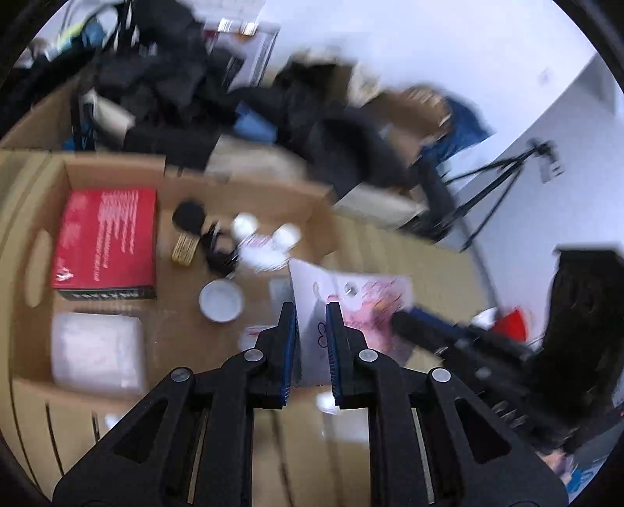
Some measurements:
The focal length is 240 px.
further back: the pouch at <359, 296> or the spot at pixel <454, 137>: The spot at pixel <454, 137>.
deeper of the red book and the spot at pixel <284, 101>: The spot at pixel <284, 101>.
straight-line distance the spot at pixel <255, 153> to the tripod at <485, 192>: 41.1 in.
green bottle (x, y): Not in the image.
